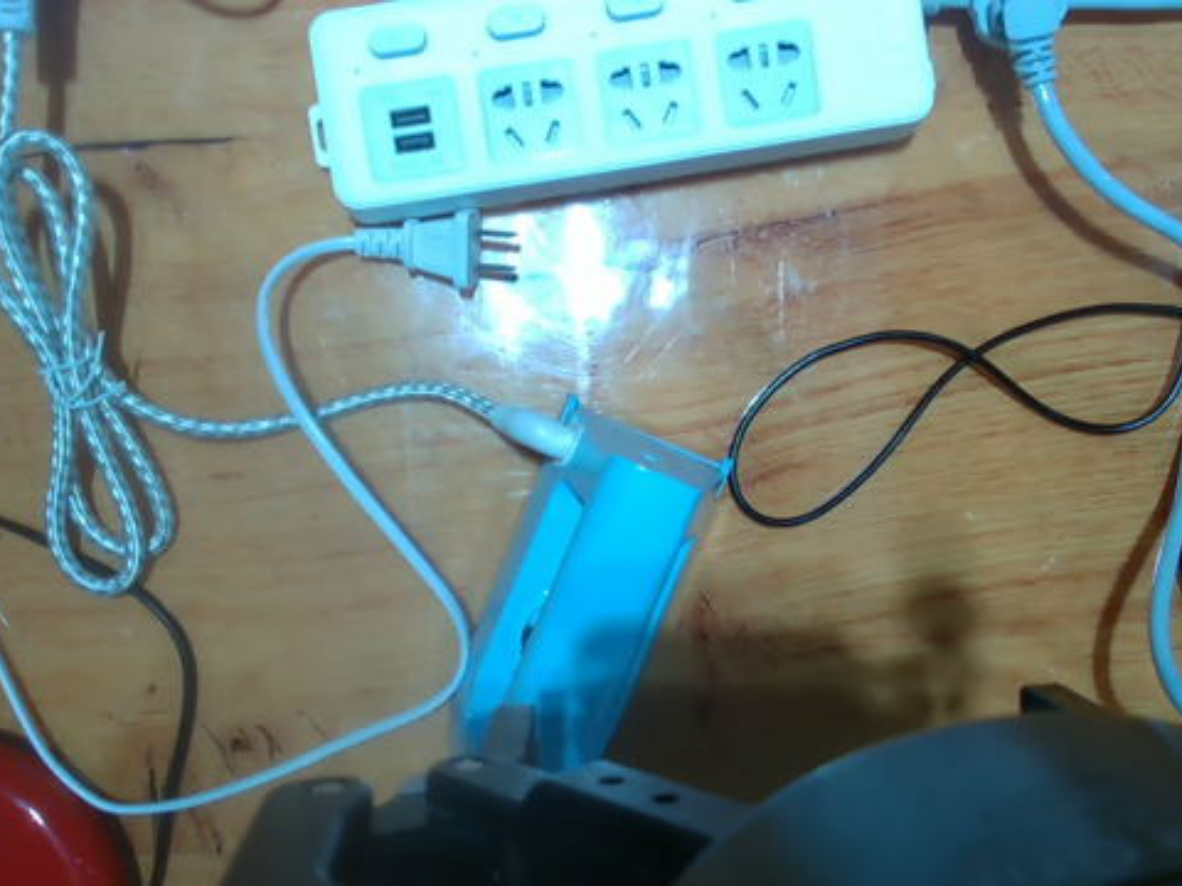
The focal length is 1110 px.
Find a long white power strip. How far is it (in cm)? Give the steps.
Pixel: (503, 102)
Edges: (312, 122), (924, 38)
Span in pixels = √((924 − 312)² + (122 − 38)²) = 618 px
True span ≈ 21.8 cm
Depth = focal length × true span / span in pixels = 1110 × 21.8 / 618 = 39.2 cm
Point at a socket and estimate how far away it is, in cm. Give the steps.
Pixel: (646, 72)
Edges: (600, 100), (695, 86)
Span in pixels = √((695 − 600)² + (100 − 86)²) = 96 px
True span ≈ 3.4 cm
Depth = focal length × true span / span in pixels = 1110 × 3.4 / 96 = 39.3 cm
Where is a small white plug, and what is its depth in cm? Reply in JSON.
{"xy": [439, 244], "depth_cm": 41.2}
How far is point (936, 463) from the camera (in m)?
0.43
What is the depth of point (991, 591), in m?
0.43
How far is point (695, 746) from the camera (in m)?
0.43
